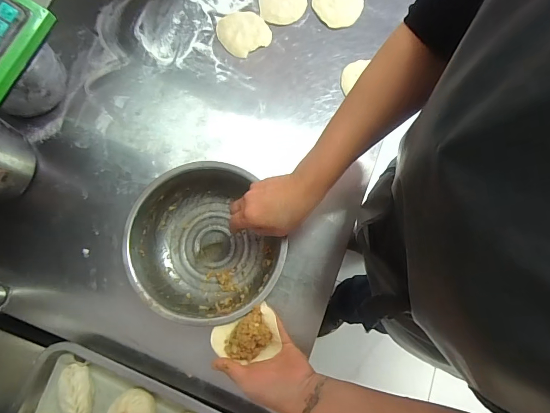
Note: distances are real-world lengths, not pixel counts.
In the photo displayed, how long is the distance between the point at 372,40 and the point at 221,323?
576 mm

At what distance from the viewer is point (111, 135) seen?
647 mm

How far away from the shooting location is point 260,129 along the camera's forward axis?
0.649m

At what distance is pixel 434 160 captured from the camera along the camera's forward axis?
0.264 m

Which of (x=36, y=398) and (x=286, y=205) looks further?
(x=36, y=398)

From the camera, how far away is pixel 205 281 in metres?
0.591

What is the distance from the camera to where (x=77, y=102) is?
664mm

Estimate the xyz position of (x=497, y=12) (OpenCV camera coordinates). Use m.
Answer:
(0.140, -0.122, 0.225)

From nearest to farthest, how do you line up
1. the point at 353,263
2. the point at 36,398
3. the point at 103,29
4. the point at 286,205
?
the point at 286,205 → the point at 36,398 → the point at 103,29 → the point at 353,263

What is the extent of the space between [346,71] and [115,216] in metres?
0.491

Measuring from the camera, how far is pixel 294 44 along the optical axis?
0.686 meters

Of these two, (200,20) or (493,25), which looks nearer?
(493,25)

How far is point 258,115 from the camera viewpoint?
650 millimetres

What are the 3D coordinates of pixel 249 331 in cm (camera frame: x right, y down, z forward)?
(-3.4, 16.6, 47.4)

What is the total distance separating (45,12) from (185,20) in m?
0.363

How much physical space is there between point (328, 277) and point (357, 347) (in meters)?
0.777

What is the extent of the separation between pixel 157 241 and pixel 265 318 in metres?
0.227

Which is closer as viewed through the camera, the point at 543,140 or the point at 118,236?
the point at 543,140

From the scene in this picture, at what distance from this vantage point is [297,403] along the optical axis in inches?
16.33

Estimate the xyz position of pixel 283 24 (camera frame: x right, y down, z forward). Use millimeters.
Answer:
(16, -355, 696)

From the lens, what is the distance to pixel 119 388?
0.540 metres

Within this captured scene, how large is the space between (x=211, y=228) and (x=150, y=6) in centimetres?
45.6

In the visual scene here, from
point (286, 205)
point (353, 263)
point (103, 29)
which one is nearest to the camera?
point (286, 205)
